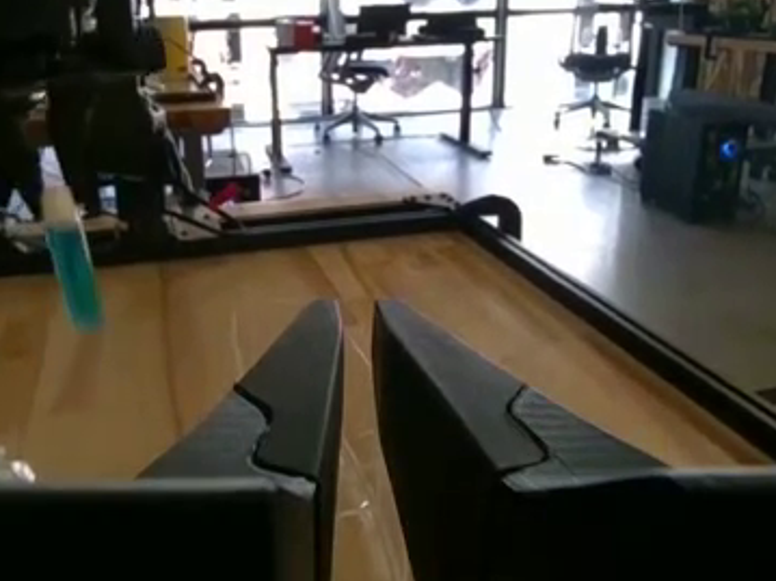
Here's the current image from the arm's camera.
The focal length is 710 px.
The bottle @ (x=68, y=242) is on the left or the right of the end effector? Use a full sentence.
The bottle @ (x=68, y=242) lies to the gripper's left.
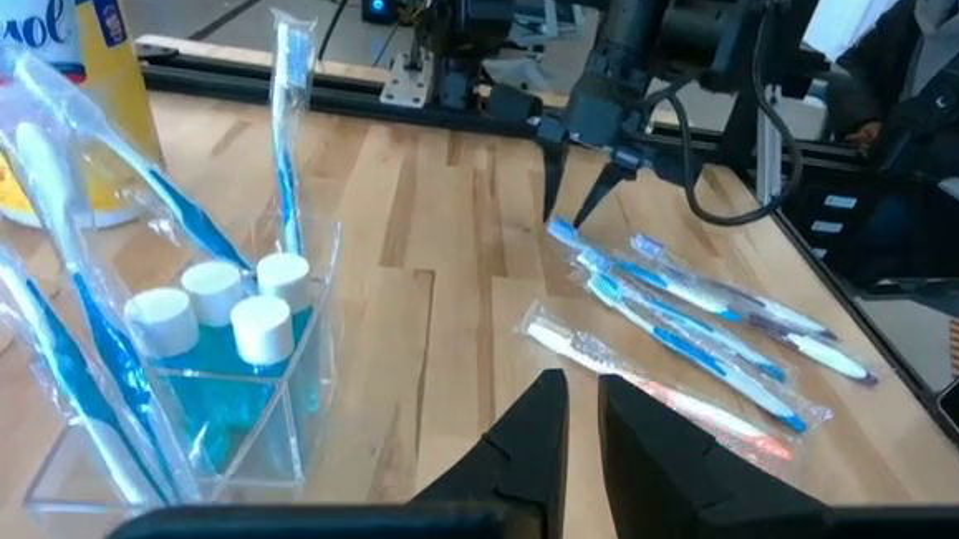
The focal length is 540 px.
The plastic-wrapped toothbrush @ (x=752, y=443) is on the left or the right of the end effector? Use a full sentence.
The plastic-wrapped toothbrush @ (x=752, y=443) lies to the gripper's right.
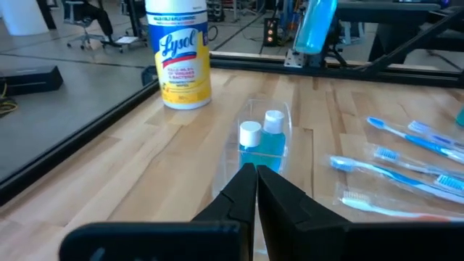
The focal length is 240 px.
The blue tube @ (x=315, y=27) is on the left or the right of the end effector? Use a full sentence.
The blue tube @ (x=315, y=27) lies to the gripper's right.
